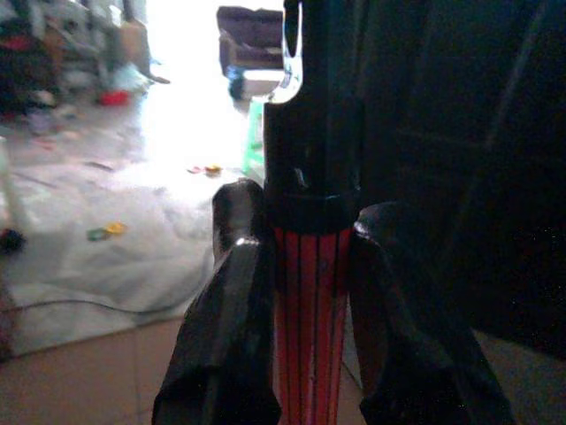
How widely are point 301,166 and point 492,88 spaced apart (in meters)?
0.93

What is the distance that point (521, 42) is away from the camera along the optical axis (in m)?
0.77

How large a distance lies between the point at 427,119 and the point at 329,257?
0.93 meters

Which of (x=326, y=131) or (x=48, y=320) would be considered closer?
(x=326, y=131)

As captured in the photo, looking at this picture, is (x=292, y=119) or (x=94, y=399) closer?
(x=292, y=119)

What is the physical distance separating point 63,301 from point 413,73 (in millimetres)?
1192

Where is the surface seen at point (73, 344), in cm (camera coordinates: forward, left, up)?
(97.2, 57.4, -36.6)

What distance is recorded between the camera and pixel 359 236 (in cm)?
9.0

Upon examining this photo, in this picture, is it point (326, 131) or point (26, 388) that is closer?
point (326, 131)

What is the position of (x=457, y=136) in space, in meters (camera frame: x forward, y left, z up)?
(0.899, -0.432, 0.183)

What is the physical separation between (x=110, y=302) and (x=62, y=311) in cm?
13.2

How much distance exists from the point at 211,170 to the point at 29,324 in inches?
43.20

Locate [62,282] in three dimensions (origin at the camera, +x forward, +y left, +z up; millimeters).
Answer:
(1164, 724, -237)

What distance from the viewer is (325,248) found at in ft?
0.28

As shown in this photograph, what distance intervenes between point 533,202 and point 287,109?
1.02 m

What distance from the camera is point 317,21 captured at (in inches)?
2.65

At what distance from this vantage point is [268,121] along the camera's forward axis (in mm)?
80

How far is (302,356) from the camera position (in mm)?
101

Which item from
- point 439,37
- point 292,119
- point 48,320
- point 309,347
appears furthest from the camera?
point 48,320

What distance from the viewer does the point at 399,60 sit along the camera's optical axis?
885mm

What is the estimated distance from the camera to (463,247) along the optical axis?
3.300 ft

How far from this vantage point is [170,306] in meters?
1.11

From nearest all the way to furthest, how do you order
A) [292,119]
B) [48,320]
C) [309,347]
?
[292,119] → [309,347] → [48,320]
